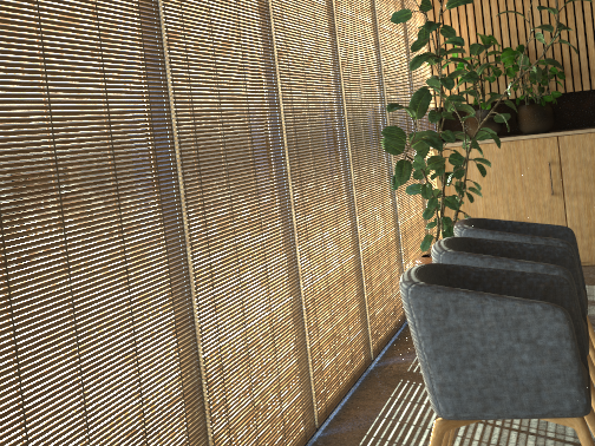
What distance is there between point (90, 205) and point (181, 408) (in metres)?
0.91

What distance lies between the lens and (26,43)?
2805 mm

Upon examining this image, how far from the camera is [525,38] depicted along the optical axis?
1061cm

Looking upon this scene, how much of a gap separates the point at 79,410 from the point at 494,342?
156cm

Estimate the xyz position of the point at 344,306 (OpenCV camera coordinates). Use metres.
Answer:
(0.27, 0.48, 6.10)

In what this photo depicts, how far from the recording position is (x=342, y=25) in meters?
6.75

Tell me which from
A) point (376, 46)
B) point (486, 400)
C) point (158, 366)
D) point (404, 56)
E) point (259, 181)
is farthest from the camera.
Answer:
point (404, 56)

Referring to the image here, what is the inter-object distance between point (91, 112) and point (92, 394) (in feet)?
2.75

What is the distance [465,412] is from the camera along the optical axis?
387cm

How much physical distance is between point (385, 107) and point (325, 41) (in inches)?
58.8

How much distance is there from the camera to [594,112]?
34.5 ft

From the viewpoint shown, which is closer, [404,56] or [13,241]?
[13,241]

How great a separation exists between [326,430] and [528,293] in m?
1.56

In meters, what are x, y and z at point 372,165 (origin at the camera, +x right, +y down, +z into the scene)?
(0.52, -0.40, 7.28)

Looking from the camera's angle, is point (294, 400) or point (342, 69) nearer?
point (294, 400)

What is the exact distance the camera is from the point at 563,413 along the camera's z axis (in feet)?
12.4

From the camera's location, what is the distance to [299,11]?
5692 mm

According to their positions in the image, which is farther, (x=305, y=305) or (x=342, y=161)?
(x=342, y=161)

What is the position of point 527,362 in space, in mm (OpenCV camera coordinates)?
(811, 493, 3763)

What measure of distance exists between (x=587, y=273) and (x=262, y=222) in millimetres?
5521

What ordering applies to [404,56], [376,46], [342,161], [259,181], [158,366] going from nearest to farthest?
[158,366]
[259,181]
[342,161]
[376,46]
[404,56]

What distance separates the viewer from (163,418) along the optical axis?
138 inches

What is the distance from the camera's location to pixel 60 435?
283cm
